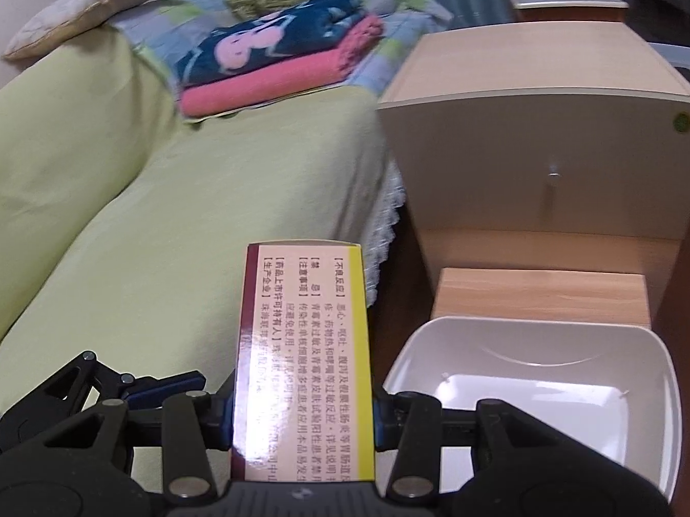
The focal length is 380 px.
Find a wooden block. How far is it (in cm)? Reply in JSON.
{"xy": [540, 295], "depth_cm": 43.6}
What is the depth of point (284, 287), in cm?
11.7
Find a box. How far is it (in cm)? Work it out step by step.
Position in the image: (305, 362)
Edge pixels: (237, 361), (369, 361)
Apparent span = 369 - 237 = 132 px
True span ≈ 3.7 cm
Distance = focal length · true span / apparent span = 380 · 3.7 / 132 = 10.7 cm
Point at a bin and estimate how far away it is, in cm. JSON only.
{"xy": [540, 336], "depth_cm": 32.3}
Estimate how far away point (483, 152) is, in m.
0.370
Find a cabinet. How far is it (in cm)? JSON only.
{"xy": [540, 111], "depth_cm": 30.1}
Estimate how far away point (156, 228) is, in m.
0.569
